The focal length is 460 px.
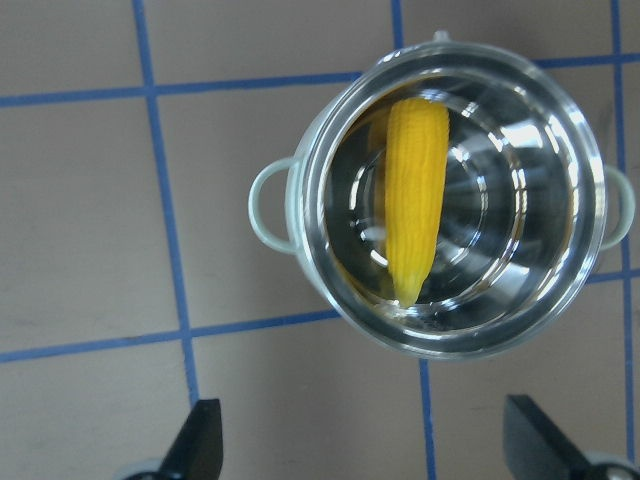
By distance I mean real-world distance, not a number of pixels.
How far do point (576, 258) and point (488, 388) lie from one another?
20.7 centimetres

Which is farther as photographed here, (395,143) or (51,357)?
(51,357)

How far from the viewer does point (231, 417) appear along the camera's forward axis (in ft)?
1.557

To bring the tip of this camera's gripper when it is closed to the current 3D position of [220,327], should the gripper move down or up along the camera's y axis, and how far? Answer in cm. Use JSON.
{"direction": "down", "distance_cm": 3.0}

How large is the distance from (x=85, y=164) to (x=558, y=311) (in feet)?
1.427

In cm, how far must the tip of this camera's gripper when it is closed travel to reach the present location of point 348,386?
34.2

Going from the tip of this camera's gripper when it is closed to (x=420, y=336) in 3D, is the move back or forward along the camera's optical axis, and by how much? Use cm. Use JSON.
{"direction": "forward", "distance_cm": 20.1}

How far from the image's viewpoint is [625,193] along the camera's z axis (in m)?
0.379

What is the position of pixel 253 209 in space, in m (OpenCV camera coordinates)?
(-0.052, -0.022, 0.336)

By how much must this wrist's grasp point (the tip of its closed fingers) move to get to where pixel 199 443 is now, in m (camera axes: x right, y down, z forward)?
(-0.045, -0.005, -0.039)

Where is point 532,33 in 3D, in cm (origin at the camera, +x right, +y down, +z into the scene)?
(21.7, -21.5, 48.1)

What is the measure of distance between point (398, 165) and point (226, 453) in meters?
0.339

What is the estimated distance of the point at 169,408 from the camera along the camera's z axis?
46.5 cm

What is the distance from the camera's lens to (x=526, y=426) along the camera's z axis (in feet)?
0.421

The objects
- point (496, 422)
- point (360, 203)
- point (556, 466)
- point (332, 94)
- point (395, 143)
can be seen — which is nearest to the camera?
point (556, 466)

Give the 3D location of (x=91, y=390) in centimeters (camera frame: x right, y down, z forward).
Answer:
(-22.9, 14.9, 45.4)

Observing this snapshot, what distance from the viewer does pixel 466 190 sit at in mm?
438

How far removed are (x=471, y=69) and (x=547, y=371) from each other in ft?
1.155

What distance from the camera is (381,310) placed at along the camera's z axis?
369 millimetres

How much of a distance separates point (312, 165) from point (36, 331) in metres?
0.323

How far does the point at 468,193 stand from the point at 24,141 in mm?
417

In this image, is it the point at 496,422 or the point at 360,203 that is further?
the point at 496,422

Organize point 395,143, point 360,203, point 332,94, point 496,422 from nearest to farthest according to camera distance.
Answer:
1. point 395,143
2. point 360,203
3. point 332,94
4. point 496,422

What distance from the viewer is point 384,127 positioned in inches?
16.80

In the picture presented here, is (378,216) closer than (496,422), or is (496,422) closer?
(378,216)

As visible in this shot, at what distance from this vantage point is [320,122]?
334mm

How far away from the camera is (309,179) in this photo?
329mm
